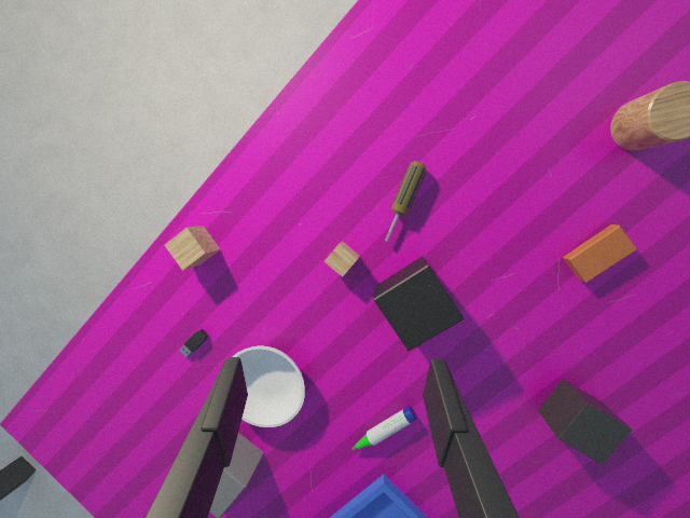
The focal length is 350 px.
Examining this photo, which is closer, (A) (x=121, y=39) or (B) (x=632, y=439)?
(B) (x=632, y=439)

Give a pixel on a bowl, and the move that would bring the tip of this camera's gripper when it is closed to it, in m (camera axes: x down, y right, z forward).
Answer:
(271, 386), offset (0.106, -0.084, 0.277)

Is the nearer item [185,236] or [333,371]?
[185,236]

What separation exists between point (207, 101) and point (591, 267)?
1.046 metres

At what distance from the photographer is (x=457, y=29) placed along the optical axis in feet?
1.100

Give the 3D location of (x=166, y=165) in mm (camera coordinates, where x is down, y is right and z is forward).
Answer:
(-286, -546, 1062)

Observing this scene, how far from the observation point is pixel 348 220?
37.6 cm

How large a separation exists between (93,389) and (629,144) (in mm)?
663

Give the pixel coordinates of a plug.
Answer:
(194,342)

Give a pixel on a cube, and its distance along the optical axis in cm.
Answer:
[416,303], 31.9 cm

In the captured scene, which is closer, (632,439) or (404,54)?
(404,54)

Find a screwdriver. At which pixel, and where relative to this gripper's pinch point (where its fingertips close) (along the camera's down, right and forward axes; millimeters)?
[406, 192], offset (-113, 65, 210)

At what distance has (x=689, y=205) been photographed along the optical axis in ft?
1.088

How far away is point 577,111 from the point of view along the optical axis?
332 mm

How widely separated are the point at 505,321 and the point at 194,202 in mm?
368

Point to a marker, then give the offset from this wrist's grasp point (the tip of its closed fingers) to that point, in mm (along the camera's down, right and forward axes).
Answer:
(387, 427), offset (143, 51, 253)

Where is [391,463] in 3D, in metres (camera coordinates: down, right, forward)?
(0.243, 0.056, 0.412)

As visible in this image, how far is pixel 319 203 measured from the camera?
0.378m

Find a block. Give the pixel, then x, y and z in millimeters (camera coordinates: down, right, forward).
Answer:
(192,247), at (-12, -162, 369)

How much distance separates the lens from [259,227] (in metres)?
0.390

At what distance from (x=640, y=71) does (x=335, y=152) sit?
293 mm

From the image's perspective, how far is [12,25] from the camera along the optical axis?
41.75 inches

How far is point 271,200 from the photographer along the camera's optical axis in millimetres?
384
